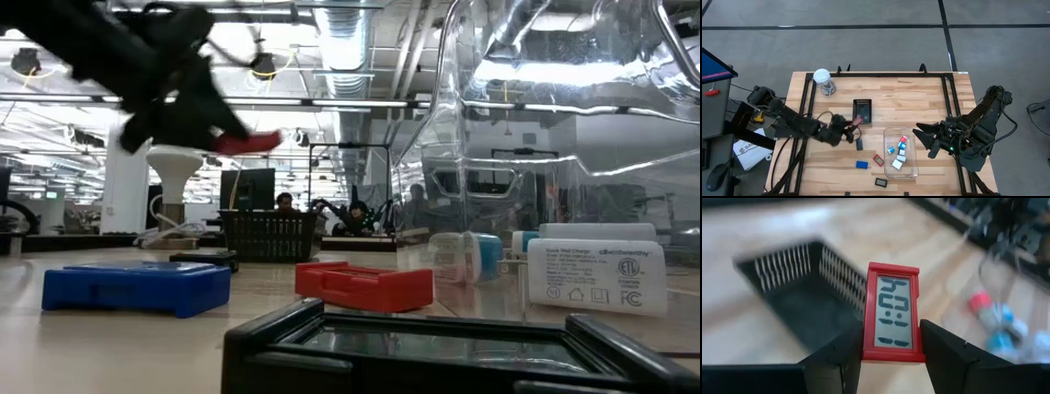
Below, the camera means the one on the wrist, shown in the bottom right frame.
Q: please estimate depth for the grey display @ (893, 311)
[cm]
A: 10.0 cm
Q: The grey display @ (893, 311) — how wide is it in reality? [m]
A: 0.020 m
